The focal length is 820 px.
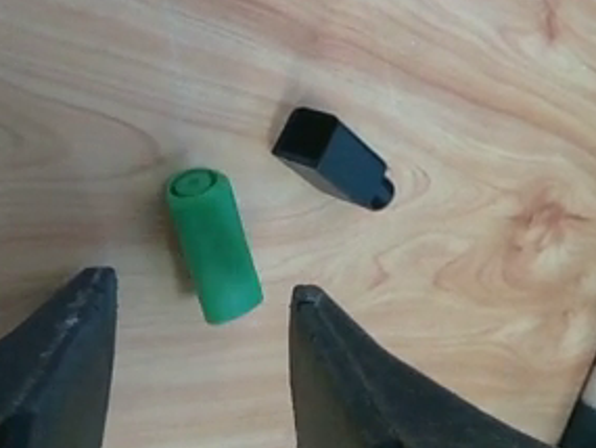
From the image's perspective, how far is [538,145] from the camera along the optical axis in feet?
0.871

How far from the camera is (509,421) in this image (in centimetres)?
31.4

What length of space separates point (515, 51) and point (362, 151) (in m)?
0.083

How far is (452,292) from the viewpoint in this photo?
25.2 centimetres

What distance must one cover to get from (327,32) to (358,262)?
0.062 m

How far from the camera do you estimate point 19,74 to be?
12.4 cm

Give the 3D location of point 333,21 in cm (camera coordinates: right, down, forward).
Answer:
(0.7, -4.3, 17.6)

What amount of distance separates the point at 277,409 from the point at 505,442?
12.7cm

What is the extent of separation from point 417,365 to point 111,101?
0.143 meters

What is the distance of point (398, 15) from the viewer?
7.56 inches

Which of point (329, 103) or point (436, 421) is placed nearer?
point (436, 421)

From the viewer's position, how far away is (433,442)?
7.9cm

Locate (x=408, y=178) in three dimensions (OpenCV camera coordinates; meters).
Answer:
(0.028, -0.012, 0.216)

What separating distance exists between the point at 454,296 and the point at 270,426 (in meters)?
0.078

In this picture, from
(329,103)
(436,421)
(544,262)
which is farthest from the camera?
(544,262)

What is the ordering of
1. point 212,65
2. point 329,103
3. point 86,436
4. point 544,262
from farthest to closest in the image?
point 544,262 > point 329,103 > point 212,65 > point 86,436

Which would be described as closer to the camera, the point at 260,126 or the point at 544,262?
the point at 260,126

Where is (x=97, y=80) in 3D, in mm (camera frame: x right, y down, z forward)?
(-34, -24, 135)

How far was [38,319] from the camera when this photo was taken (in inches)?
4.52

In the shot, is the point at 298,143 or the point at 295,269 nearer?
the point at 298,143

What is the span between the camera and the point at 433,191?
22.7 cm

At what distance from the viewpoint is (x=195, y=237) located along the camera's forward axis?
0.152 metres

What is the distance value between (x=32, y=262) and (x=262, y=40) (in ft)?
0.207
